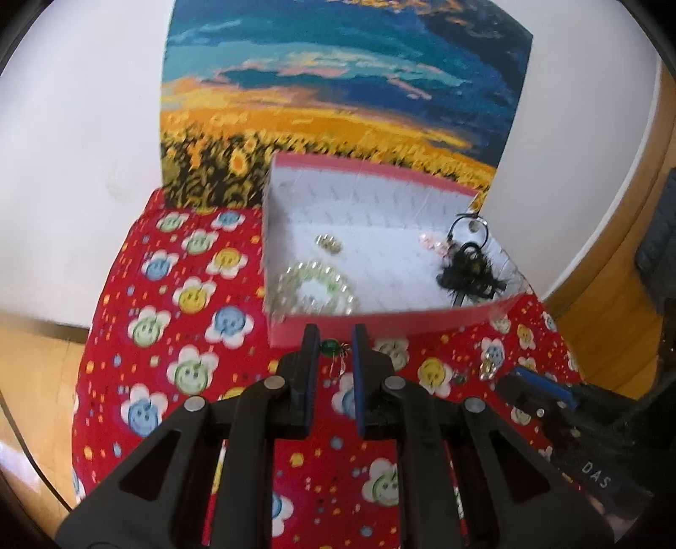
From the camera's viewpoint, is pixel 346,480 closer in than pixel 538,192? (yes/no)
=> Yes
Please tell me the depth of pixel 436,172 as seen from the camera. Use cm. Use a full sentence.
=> The camera sees pixel 436,172 at a depth of 33.4 cm.
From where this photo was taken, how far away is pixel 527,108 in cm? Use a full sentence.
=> From the lens, pixel 527,108 is about 30.7 cm away.
